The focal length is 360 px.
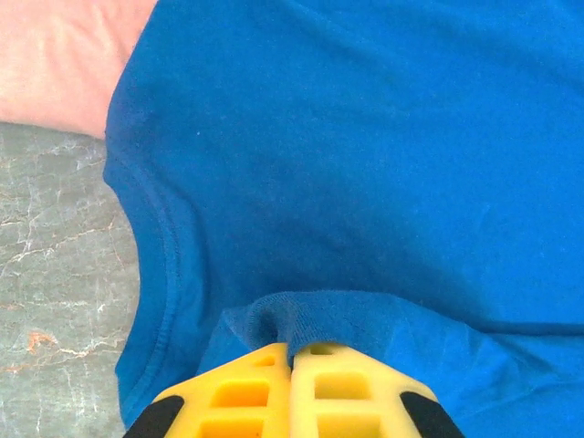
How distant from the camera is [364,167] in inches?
8.67

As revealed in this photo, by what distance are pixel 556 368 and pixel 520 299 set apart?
51 mm

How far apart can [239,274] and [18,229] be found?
149 millimetres

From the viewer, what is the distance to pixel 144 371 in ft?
0.672

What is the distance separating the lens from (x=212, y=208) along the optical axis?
0.217m

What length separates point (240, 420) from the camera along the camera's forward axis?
62mm

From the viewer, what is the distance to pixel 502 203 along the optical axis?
0.221 metres

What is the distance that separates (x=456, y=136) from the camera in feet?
0.726

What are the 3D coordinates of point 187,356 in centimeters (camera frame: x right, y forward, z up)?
(-6.1, 21.8, -8.3)

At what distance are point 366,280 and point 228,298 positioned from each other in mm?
86

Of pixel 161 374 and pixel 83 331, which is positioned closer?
pixel 161 374

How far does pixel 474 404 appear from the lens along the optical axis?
0.720 ft

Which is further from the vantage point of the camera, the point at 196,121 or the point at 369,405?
the point at 196,121

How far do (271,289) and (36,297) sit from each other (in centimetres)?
15.4

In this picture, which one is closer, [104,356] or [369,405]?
[369,405]

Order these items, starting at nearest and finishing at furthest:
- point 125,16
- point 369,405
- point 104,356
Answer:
point 369,405
point 125,16
point 104,356

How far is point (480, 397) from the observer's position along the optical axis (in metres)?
0.221

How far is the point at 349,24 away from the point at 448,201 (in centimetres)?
12.4

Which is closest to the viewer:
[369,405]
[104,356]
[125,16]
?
[369,405]

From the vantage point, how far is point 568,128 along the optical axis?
0.221 m

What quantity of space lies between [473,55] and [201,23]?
0.166 meters

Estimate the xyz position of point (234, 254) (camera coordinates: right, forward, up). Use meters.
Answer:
(-0.032, 0.220, -0.021)

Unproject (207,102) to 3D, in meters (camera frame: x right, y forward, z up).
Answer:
(-0.046, 0.207, 0.068)
